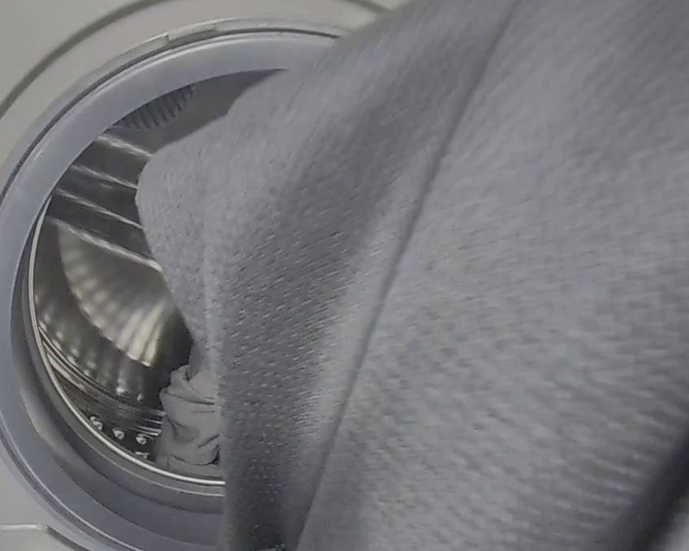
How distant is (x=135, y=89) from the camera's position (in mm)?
158

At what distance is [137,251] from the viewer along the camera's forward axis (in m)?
0.443

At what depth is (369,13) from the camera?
18.5 cm

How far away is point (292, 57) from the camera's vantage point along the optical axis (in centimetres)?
17.5

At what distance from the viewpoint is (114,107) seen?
0.157 m

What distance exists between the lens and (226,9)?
164mm

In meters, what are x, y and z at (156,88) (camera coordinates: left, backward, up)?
(0.075, -0.161, 0.072)

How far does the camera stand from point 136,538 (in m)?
0.216

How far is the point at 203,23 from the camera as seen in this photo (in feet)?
0.528

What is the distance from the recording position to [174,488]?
0.914ft
